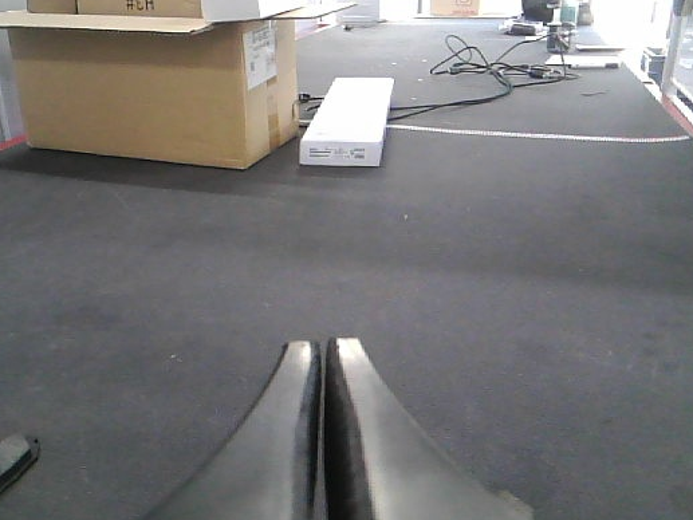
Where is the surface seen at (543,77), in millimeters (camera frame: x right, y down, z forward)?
(544, -508, 1836)

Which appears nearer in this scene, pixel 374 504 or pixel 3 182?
pixel 374 504

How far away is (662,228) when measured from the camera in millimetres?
889

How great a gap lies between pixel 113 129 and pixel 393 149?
1.660 feet

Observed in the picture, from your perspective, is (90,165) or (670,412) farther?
(90,165)

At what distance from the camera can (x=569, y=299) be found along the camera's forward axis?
2.349ft

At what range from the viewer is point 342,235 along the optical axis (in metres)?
0.869

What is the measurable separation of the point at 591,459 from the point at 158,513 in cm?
48.7

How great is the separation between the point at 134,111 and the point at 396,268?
1.994 feet

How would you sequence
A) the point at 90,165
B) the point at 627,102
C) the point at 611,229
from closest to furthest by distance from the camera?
the point at 611,229
the point at 90,165
the point at 627,102

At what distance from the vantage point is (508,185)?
104.1 cm

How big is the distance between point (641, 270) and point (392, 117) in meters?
0.784

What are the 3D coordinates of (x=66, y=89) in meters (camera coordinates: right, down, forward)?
(-0.495, -0.303, 1.143)

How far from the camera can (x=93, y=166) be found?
3.730 ft

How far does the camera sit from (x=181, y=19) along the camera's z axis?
1.022 m

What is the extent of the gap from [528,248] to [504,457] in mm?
385

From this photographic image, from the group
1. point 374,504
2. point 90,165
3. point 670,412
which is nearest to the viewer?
point 374,504

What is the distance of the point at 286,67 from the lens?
47.43 inches

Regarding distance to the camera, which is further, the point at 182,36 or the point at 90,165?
the point at 90,165

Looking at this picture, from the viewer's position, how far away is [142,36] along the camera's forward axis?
1.058 m

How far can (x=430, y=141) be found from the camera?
127.4cm

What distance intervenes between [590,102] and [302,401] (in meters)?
1.604

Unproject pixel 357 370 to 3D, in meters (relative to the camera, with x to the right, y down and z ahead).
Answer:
(0.002, 0.019, 0.113)
